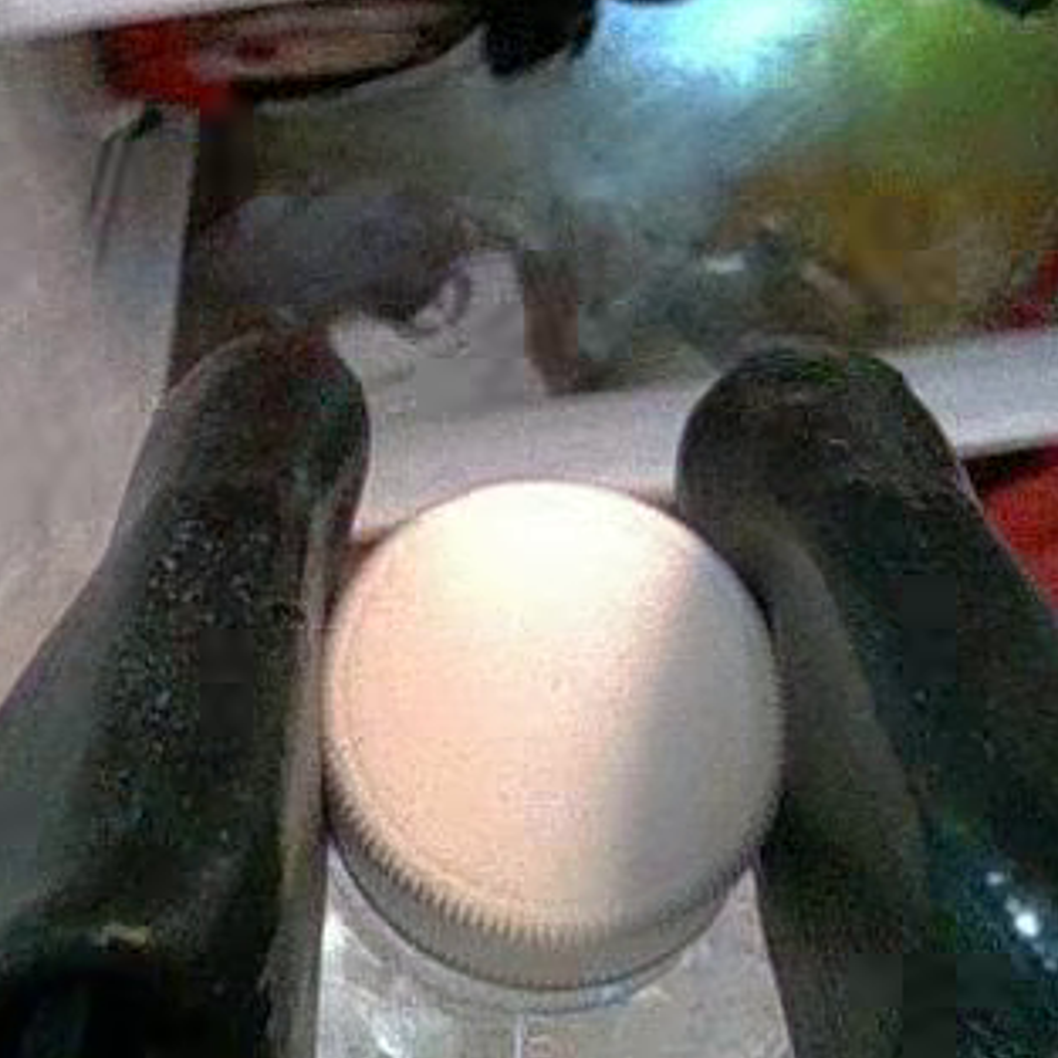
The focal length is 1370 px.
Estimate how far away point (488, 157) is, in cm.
59.4
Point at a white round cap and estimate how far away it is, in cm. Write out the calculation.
Pixel: (556, 721)
Endpoints: (552, 485), (552, 992)
Size in the image = 992 - 485 = 507 px
Real size ~ 2.9 cm
Distance = focal length * real size / size in the image = 1370 * 2.9 / 507 = 7.8 cm
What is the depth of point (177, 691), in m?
0.064
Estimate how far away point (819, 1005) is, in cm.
7.4
